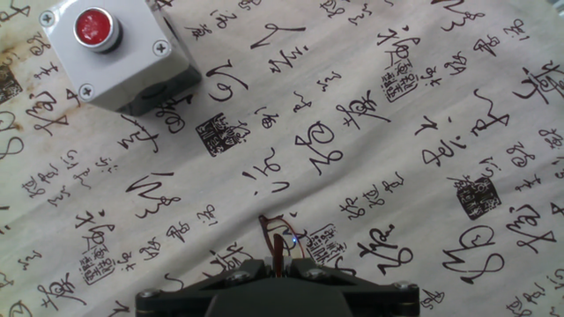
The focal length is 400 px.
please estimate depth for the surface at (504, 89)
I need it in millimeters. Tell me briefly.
346 mm.
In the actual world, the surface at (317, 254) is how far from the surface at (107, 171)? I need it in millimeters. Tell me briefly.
Best guess: 201 mm.
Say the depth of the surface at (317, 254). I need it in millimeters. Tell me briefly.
Somewhere near 350 mm.
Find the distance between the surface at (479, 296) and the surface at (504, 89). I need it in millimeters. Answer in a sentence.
I get 179 mm.
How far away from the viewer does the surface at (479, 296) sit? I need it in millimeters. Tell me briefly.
342 mm, roughly.
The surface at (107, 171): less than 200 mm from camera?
no
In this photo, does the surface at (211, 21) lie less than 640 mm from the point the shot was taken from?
yes
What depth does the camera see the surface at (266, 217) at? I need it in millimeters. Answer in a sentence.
The surface at (266, 217) sits about 351 mm away.
